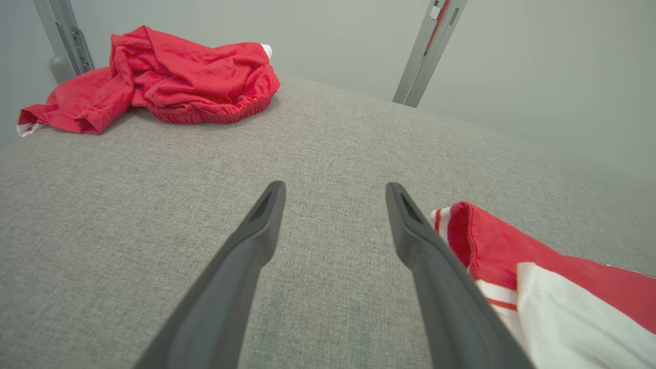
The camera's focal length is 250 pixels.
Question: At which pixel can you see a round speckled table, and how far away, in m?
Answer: not in this picture

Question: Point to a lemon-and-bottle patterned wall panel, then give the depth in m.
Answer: not visible

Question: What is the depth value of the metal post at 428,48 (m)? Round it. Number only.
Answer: 0.61

